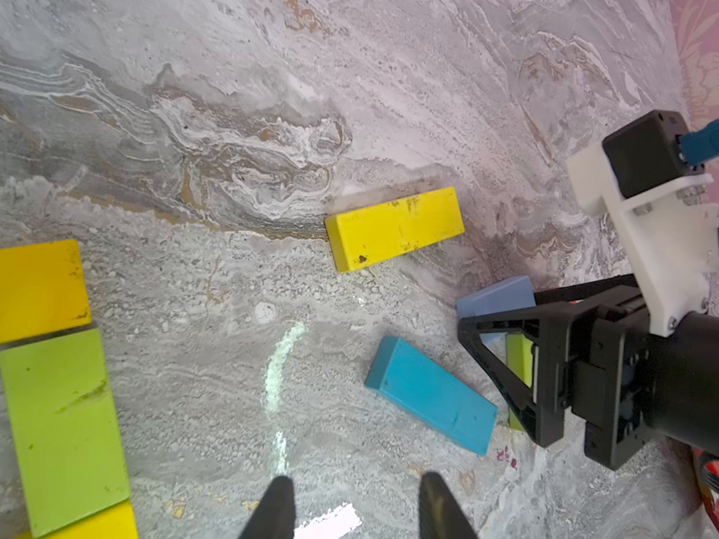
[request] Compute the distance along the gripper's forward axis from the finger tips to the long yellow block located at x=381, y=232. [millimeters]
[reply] 146mm more.
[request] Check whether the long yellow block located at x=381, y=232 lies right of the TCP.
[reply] Yes
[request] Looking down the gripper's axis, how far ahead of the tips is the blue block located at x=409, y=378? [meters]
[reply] Around 0.112m to go.
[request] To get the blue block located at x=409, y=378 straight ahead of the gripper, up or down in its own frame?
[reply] Move down.
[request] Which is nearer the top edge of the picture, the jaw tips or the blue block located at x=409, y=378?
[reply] The blue block located at x=409, y=378 is nearer the top of the picture than the jaw tips.
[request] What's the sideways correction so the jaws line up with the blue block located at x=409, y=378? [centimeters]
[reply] I'd say 2.8cm right.
